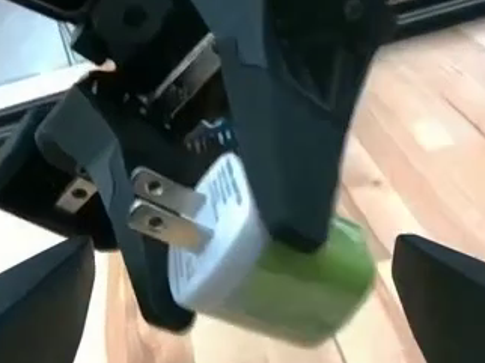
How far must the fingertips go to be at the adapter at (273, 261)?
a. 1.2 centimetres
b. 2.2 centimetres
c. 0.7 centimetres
b.
